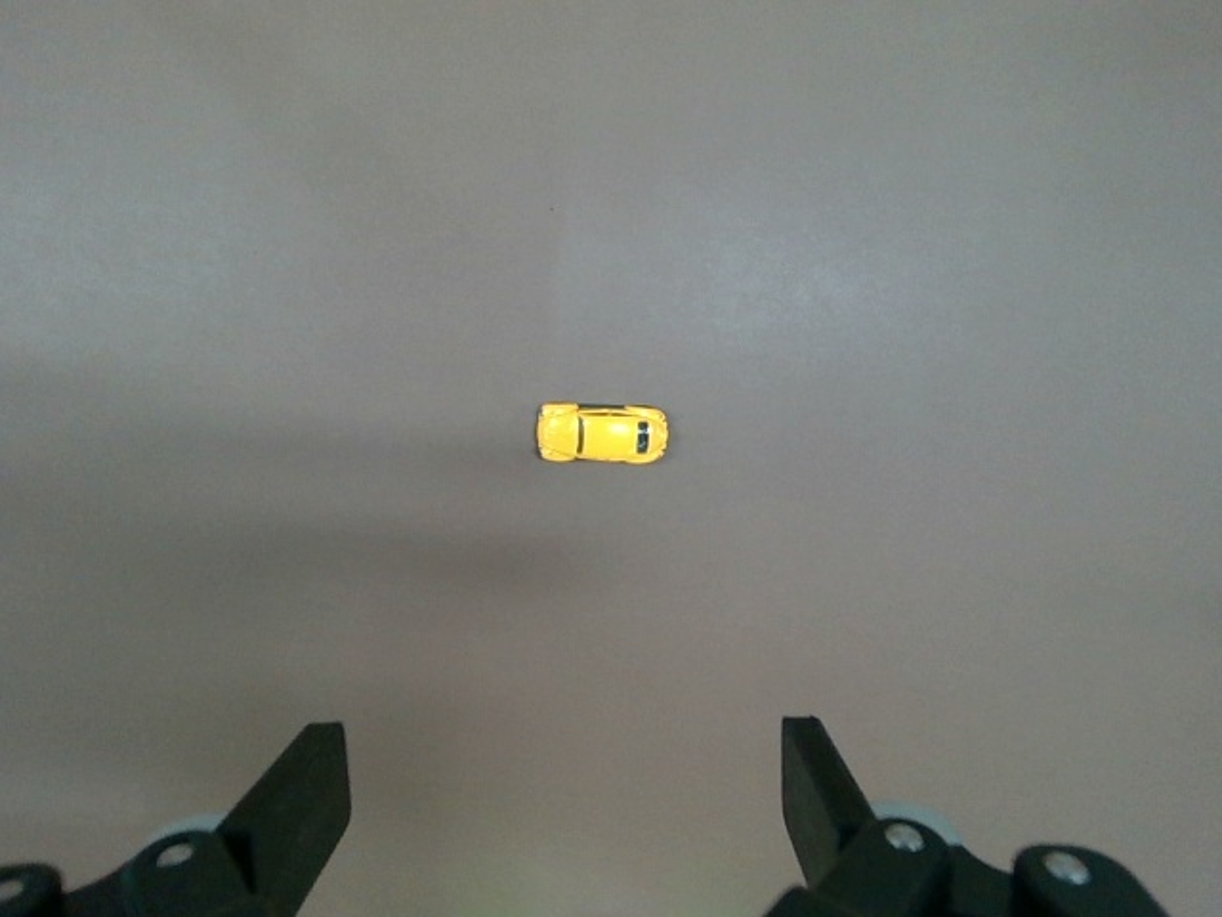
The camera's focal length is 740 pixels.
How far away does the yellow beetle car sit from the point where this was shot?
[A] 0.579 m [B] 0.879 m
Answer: [A] 0.579 m
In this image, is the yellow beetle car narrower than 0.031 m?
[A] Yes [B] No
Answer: [B] No
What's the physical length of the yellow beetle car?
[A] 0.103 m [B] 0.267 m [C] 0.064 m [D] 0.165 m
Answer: [A] 0.103 m
